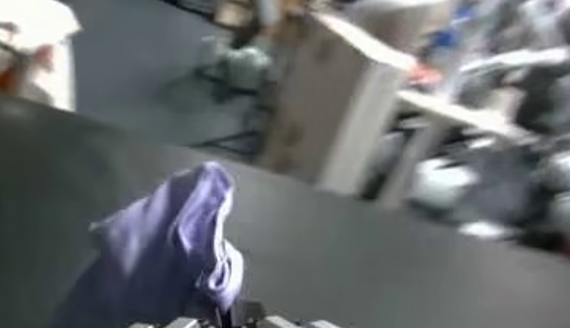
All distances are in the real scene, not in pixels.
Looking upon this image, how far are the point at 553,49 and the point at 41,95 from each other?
2.502 m

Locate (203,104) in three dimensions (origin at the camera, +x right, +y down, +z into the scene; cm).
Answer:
(-52.7, -37.8, 330.6)

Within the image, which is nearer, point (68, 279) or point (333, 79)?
point (68, 279)

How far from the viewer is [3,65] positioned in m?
0.741

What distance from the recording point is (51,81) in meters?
1.122

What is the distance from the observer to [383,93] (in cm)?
139.2

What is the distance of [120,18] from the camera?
4553 mm

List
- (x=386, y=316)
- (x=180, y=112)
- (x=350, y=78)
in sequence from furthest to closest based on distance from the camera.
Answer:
1. (x=180, y=112)
2. (x=350, y=78)
3. (x=386, y=316)

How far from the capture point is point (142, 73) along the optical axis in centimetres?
340.2

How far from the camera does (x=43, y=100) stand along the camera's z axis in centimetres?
112.6

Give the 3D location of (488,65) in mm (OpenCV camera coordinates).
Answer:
(1009, -491, 2818)

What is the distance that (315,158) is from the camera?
5.090 ft

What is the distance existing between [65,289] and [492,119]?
1445 mm

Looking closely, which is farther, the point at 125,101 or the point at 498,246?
the point at 125,101

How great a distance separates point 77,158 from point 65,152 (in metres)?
0.015

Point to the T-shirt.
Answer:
(172, 235)

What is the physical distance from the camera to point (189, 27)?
520.7cm

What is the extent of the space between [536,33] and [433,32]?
2.001ft
